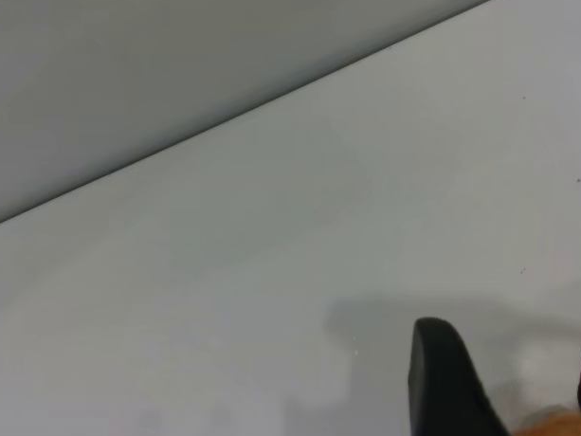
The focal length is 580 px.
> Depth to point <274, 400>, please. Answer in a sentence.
The distance between the lens and point <274, 400> is 0.329 m.
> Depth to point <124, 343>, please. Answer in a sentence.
The distance between the lens and point <124, 343> is 0.364 m.
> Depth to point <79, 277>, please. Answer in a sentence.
The distance between the lens and point <79, 277> is 0.387 m.
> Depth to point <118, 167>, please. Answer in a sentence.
The distance between the lens and point <118, 167> is 0.430 m.
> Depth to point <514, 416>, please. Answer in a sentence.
The distance between the lens and point <514, 416> is 0.296 m.
